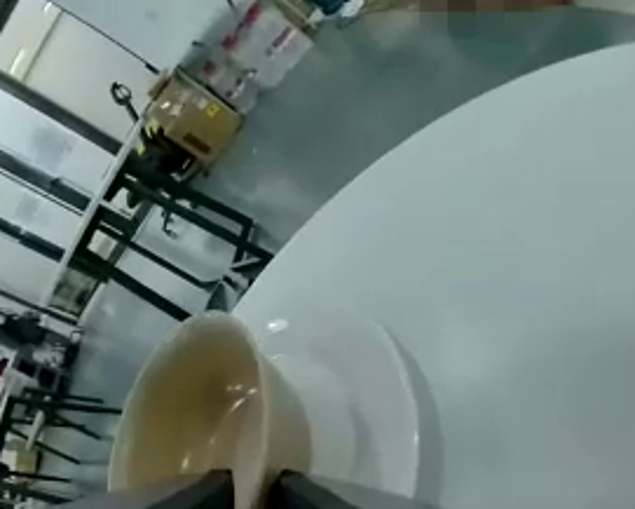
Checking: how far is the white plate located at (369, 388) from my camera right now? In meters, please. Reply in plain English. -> Measured from the camera, the white plate located at (369, 388) is 0.14 m away.
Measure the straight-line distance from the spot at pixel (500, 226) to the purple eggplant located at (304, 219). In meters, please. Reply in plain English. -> This image doesn't seem to have a purple eggplant in it.
